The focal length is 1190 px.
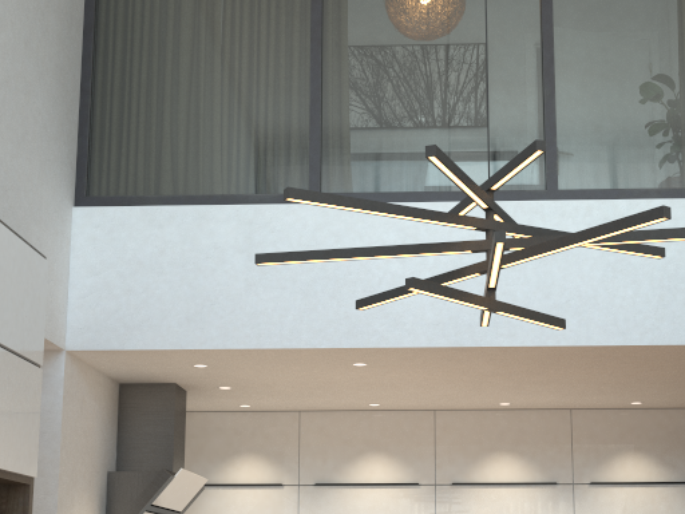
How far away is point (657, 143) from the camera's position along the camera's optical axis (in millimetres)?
5680

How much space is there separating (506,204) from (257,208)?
1.18 meters

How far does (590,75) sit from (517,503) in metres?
2.82

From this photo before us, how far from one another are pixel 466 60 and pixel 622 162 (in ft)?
2.99

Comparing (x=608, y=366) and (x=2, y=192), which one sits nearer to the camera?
(x=2, y=192)

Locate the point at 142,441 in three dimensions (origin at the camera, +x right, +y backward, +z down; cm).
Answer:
(-108, -642, 100)

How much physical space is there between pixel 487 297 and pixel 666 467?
16.0 feet

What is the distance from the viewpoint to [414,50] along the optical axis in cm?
590

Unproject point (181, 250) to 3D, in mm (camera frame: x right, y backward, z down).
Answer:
(-762, -5676, -25)

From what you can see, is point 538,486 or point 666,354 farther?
point 538,486

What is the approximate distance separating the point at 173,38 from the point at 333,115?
90 cm

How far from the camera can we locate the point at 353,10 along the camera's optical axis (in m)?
5.99

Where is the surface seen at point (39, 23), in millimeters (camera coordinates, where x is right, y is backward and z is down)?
(-1332, -5381, -1022)

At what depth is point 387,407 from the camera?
24.2 ft

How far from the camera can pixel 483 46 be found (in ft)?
19.3

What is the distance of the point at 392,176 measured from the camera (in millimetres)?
5740

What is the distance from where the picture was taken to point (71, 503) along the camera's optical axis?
561 centimetres

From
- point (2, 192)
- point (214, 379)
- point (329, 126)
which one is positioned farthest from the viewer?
point (214, 379)

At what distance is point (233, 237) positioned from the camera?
5.67 metres

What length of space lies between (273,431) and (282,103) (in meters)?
2.46

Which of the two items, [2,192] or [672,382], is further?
[672,382]

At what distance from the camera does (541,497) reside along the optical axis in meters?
7.26

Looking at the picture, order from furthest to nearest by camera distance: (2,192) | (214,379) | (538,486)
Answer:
(538,486), (214,379), (2,192)
